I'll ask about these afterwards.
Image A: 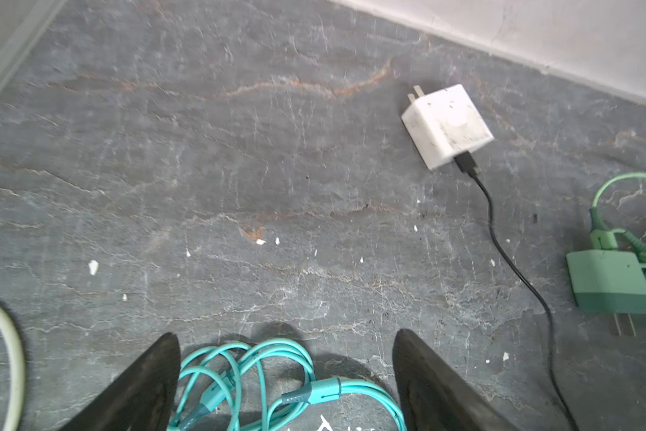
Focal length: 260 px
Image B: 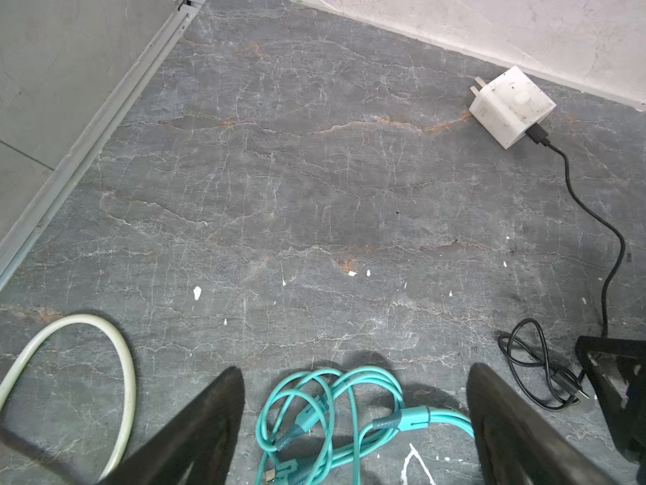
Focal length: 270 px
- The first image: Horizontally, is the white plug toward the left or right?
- right
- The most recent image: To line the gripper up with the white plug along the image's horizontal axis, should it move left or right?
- right
